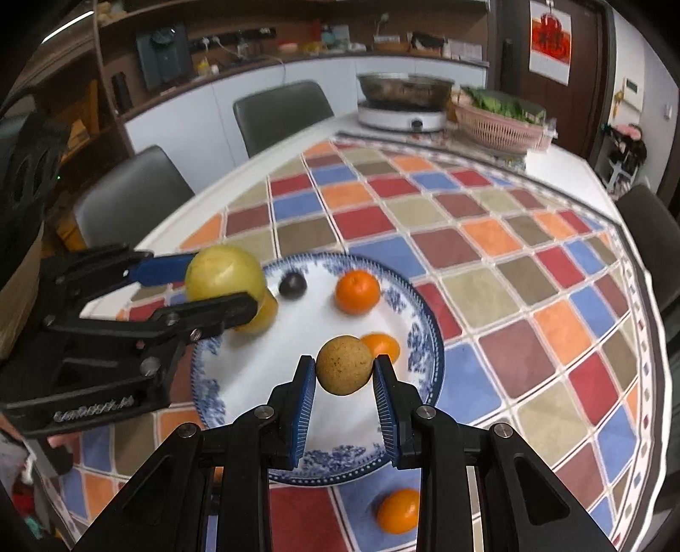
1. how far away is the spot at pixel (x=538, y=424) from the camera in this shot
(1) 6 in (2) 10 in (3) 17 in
(1) 6 in
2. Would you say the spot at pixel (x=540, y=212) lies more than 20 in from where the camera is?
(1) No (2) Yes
(1) No
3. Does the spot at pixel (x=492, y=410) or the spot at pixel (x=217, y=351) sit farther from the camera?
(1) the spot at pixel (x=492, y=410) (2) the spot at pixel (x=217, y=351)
(2) the spot at pixel (x=217, y=351)
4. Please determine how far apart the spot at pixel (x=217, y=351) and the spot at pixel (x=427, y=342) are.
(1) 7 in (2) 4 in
(1) 7 in
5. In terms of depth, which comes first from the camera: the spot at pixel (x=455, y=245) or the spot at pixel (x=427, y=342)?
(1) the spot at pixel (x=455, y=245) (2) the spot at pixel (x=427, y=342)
(2) the spot at pixel (x=427, y=342)
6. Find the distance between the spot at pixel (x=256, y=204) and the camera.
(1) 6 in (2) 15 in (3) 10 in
(2) 15 in
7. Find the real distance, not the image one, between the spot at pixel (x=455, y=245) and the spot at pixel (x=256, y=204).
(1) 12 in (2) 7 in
(1) 12 in
